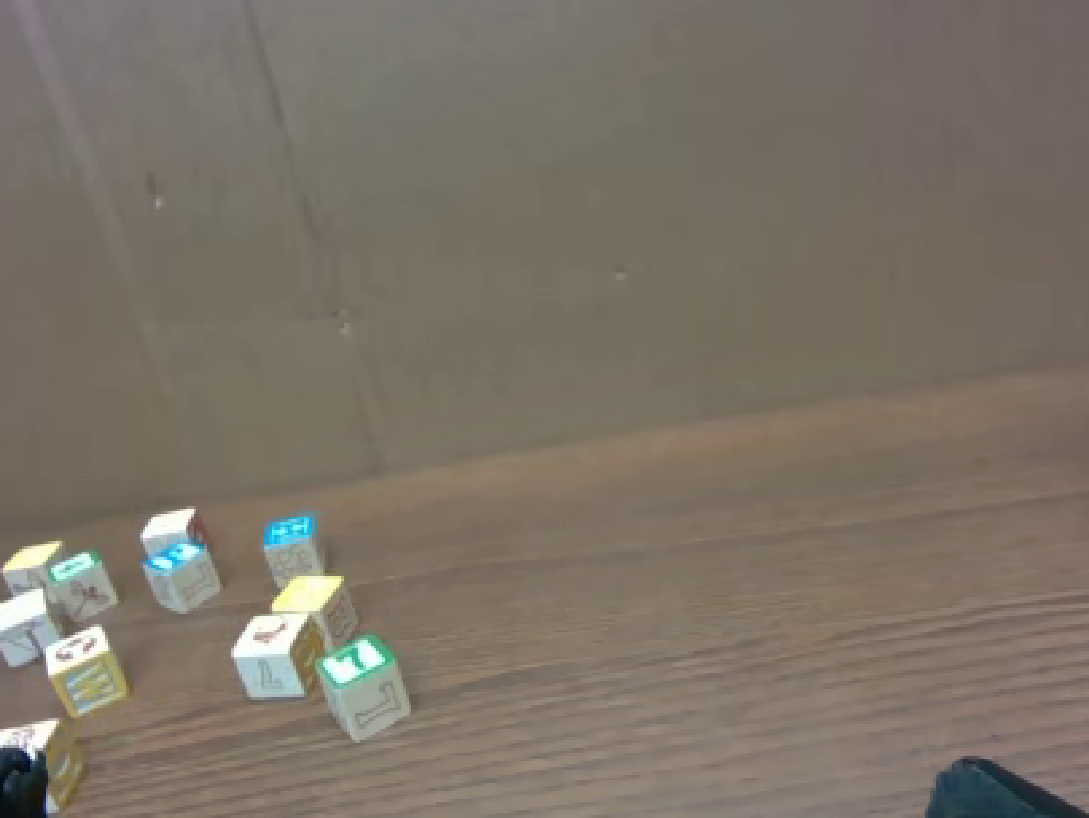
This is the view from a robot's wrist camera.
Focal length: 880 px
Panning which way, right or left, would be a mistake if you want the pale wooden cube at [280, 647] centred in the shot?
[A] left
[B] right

B

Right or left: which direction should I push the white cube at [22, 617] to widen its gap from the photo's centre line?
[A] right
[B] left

B

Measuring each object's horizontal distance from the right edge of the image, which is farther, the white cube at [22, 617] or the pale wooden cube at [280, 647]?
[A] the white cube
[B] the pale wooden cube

A

